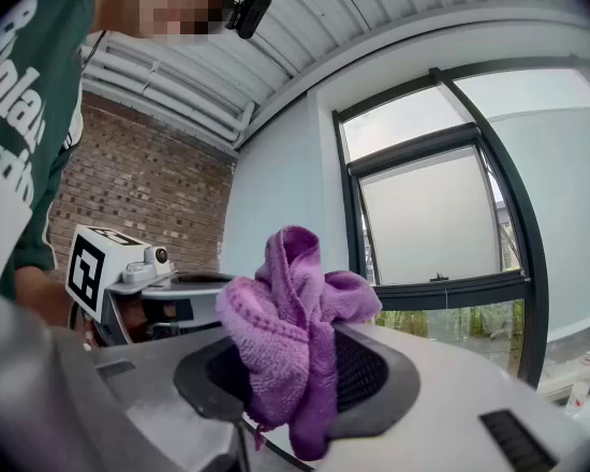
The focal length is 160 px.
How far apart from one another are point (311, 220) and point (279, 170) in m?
0.527

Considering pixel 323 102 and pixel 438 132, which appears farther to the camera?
pixel 323 102

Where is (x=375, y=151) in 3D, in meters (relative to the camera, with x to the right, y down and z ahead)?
(0.506, -0.530, 0.884)

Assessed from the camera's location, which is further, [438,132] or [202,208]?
[202,208]

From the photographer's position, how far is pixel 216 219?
57.93 inches

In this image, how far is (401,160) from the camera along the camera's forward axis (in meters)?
0.801

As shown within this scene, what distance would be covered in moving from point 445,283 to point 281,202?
970 mm

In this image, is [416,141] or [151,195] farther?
[151,195]

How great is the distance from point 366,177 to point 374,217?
0.892 ft

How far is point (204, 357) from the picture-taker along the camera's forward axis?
51 millimetres

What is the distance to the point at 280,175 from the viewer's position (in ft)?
3.519

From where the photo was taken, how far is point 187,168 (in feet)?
4.285

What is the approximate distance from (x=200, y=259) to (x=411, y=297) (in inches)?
60.35

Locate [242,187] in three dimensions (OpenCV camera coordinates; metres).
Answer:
(-0.479, -0.448, 1.423)

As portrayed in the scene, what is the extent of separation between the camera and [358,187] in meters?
0.999

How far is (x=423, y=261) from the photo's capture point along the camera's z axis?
2.555 feet

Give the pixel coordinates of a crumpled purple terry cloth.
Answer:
(291, 328)

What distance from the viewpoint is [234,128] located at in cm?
135.4
